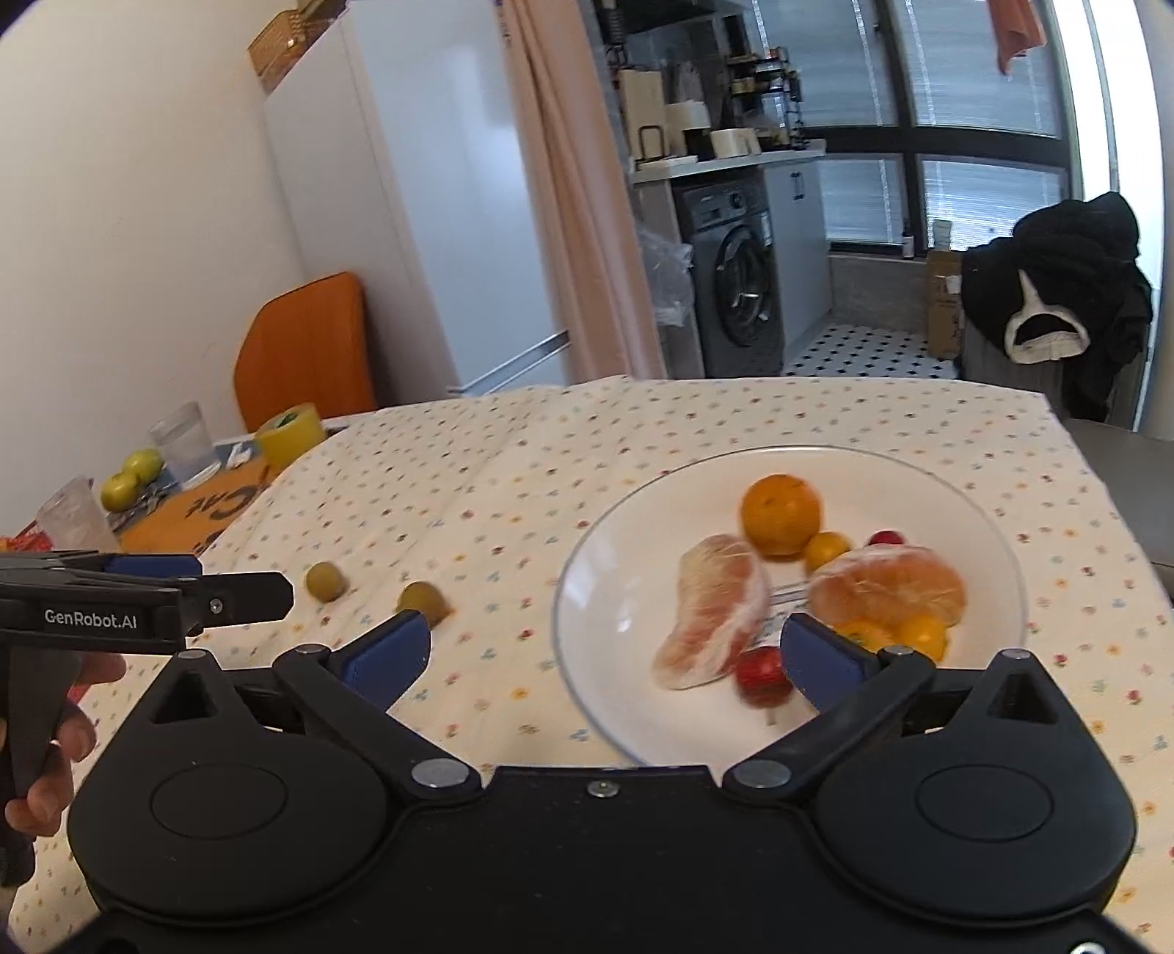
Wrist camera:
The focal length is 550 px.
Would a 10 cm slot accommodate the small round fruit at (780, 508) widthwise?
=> yes
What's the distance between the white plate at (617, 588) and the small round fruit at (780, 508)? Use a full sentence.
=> Measured in 3D, the distance from the white plate at (617, 588) to the small round fruit at (780, 508) is 8.8 cm.
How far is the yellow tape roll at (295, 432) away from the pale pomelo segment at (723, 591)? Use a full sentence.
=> The segment joining the yellow tape roll at (295, 432) and the pale pomelo segment at (723, 591) has a length of 49.4 cm.
